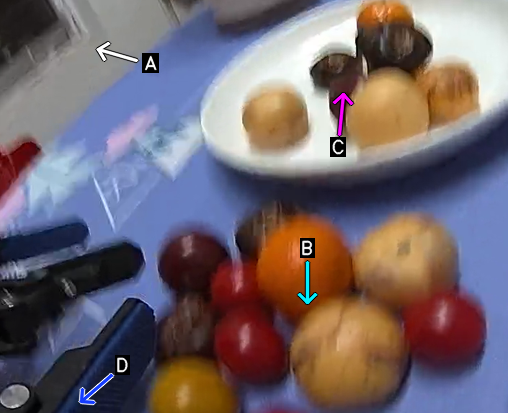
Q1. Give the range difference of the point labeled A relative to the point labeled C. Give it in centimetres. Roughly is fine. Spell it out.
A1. One hundred sixteen centimetres.

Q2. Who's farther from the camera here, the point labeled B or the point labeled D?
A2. The point labeled B.

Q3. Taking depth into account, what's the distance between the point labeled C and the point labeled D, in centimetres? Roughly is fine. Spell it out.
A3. Twenty-two centimetres.

